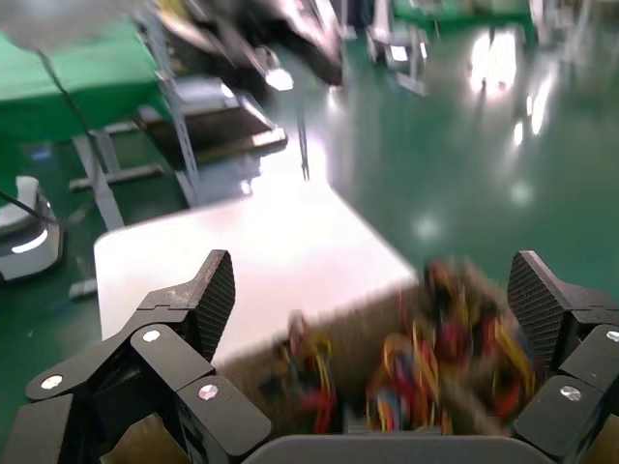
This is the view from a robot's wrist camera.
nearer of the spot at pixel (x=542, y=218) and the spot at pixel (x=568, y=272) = spot at pixel (x=568, y=272)
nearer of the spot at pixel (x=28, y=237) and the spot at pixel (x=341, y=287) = spot at pixel (x=341, y=287)
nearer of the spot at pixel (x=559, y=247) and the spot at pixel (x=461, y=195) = spot at pixel (x=559, y=247)
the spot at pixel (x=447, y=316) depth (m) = 0.39
